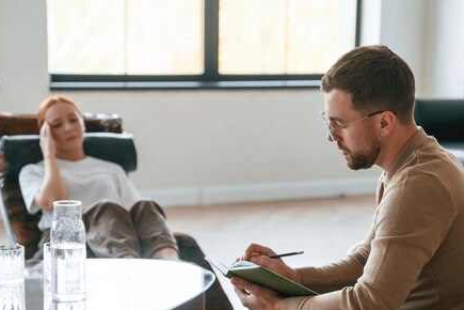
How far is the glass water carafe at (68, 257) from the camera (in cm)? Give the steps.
Endpoints: (66, 200), (69, 301)
Real size ≈ 30.1 cm
Size in the image = √((69 − 66)² + (301 − 200)²) = 101 px
Focal length ≈ 960 px
Distance = focal length × real size / size in the image = 960 × 30.1 / 101 = 286.1 cm
